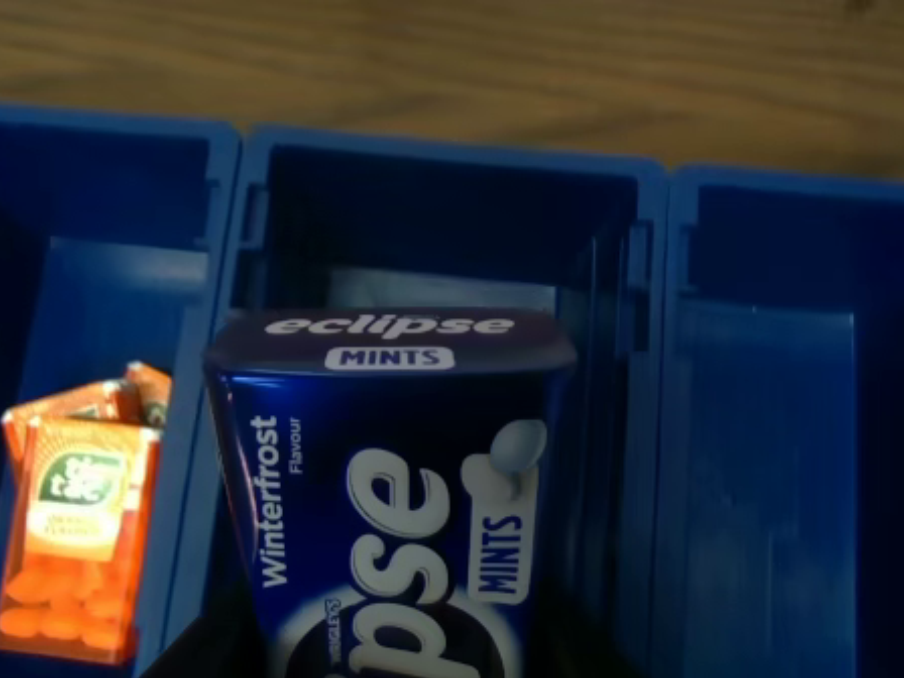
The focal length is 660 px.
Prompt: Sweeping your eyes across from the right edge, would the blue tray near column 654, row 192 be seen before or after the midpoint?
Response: Before.

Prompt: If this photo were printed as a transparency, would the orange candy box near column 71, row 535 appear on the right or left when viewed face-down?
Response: Right.

